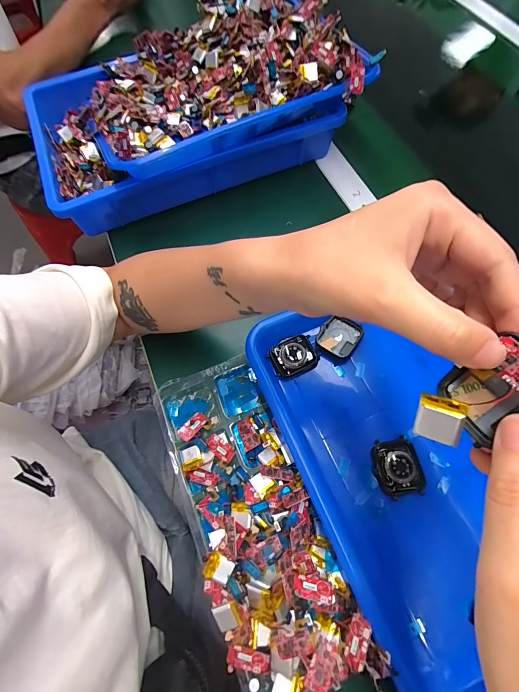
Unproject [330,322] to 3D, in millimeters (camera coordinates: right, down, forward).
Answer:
(72, -23, 341)

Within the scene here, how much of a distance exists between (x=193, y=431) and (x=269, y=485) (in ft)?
0.280

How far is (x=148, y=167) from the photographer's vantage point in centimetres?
36.5

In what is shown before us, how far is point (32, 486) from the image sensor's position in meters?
0.222

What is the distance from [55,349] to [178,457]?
139 mm

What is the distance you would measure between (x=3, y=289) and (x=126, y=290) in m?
0.082

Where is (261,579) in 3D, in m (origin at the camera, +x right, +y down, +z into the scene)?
(0.002, 0.178, 0.258)

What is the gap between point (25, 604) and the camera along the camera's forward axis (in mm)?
197

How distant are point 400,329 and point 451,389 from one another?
48mm

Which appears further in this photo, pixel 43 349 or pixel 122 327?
pixel 122 327

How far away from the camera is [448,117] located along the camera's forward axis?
128.1 cm

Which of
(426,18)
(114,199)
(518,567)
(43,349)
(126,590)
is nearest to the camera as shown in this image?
(518,567)

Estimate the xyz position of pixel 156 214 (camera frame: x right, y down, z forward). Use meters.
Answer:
(-0.136, -0.174, 0.448)

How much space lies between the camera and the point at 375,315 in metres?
0.136

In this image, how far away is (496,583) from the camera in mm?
112

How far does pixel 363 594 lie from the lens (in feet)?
0.856

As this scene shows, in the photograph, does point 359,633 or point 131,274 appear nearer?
point 359,633

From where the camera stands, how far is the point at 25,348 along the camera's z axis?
24.1 cm

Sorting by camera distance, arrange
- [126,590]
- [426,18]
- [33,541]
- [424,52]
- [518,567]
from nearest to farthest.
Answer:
[518,567], [33,541], [126,590], [426,18], [424,52]

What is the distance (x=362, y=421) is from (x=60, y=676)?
27.1 centimetres

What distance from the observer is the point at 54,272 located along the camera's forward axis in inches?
11.24

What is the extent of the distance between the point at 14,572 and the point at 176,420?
0.157 meters

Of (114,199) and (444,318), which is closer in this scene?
(444,318)
